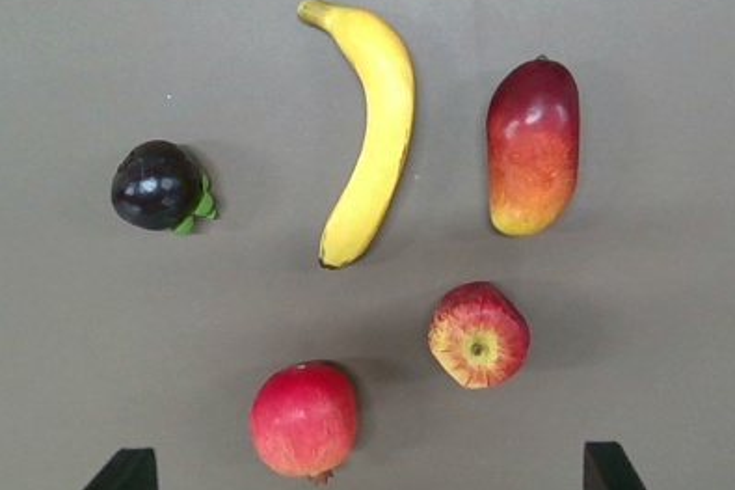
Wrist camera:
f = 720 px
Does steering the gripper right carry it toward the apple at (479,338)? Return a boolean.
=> true
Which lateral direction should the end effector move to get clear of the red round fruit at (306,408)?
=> right
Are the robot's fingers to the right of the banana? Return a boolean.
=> true
